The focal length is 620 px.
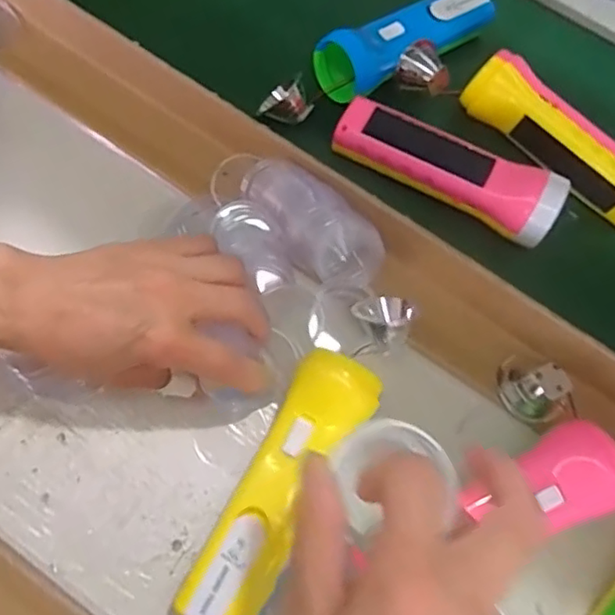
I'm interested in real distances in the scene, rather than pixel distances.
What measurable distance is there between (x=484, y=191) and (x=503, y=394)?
13.6 cm

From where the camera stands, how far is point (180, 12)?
21.81 inches

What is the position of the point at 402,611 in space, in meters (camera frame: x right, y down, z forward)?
(0.029, 0.095, 0.202)

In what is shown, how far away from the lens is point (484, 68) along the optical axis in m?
0.46

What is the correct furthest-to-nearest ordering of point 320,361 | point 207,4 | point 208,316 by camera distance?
point 207,4 → point 320,361 → point 208,316

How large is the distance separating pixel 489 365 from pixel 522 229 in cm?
9.6

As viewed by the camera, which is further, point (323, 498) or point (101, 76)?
point (101, 76)

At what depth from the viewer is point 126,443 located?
0.36m

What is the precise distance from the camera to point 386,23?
465 millimetres

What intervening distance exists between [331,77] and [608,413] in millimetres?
312

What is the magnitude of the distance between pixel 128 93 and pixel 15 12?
10.9 centimetres

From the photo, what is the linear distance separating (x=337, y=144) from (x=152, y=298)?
0.21 m

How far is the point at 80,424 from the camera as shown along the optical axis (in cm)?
36.5

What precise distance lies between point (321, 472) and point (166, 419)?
0.508 feet

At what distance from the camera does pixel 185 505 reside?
1.182ft

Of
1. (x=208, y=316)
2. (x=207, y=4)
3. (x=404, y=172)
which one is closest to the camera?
(x=208, y=316)

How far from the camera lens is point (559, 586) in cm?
37.7

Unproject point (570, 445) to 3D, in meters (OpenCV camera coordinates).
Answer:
(0.146, 0.077, 0.361)

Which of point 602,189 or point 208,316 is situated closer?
point 208,316

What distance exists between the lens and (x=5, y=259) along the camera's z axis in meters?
0.30

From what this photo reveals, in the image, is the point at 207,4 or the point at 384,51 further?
the point at 207,4

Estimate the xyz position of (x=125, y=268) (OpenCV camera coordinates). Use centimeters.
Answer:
(-9.4, -2.0, 31.0)

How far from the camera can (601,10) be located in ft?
1.78
